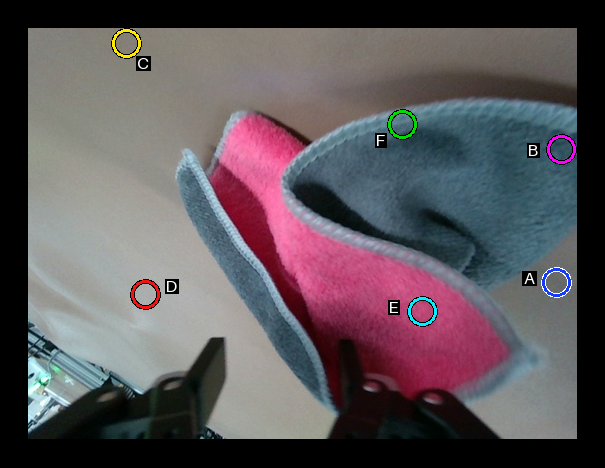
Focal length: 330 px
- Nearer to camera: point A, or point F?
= point F
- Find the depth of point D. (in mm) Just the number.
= 358
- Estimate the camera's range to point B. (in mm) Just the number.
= 101
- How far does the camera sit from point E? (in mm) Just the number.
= 124
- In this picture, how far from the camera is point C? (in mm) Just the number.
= 167
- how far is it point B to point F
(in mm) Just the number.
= 48
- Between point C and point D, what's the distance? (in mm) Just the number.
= 264
